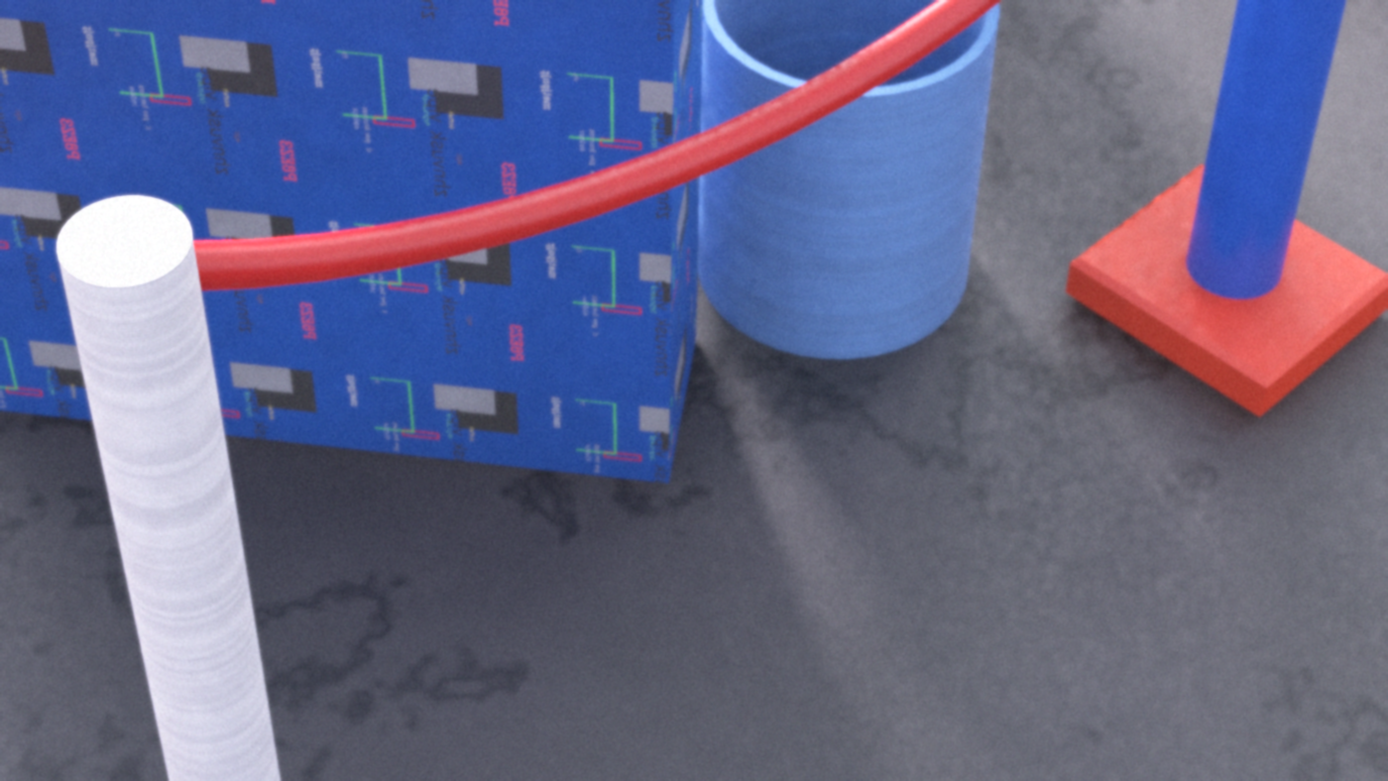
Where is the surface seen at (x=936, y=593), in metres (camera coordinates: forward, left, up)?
(0.680, -0.061, -0.051)

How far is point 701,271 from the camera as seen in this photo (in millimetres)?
752

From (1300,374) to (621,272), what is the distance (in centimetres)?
19.7

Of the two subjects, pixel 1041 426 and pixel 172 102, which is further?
pixel 1041 426

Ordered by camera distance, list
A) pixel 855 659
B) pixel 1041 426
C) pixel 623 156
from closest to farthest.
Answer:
pixel 623 156
pixel 855 659
pixel 1041 426

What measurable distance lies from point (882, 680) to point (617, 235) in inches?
4.99

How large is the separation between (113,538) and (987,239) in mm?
259

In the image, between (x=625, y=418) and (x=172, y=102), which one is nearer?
(x=172, y=102)

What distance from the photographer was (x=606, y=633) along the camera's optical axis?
0.669 m

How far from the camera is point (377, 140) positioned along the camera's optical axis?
2.071 feet

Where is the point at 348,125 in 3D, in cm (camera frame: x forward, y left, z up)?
(62.9, 8.0, 6.2)

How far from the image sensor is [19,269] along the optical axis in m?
0.678

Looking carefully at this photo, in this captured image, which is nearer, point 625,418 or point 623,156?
point 623,156

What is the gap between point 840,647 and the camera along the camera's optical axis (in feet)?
2.190

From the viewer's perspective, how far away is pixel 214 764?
0.490 meters

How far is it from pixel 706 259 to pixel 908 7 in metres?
0.088

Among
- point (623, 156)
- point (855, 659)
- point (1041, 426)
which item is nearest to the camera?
point (623, 156)

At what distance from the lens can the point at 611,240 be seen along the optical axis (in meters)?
0.644

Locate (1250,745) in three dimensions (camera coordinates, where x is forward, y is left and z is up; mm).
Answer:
(648, -134, -85)

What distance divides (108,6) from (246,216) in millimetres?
66

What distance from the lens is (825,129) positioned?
67.9 cm

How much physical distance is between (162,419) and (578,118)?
0.212 meters

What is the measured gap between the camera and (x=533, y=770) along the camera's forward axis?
0.640 metres
